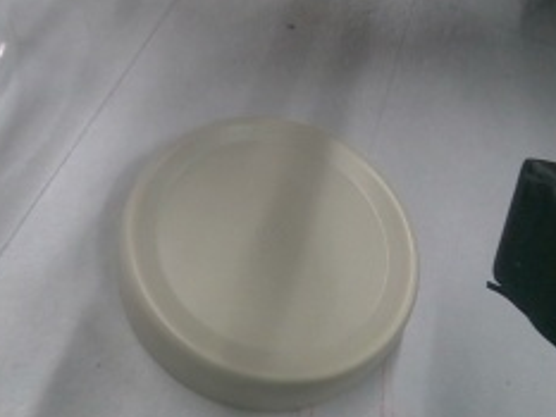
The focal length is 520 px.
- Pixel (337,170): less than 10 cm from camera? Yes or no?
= No.
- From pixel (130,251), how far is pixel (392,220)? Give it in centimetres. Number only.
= 7.5
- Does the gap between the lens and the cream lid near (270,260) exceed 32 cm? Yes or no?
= No.
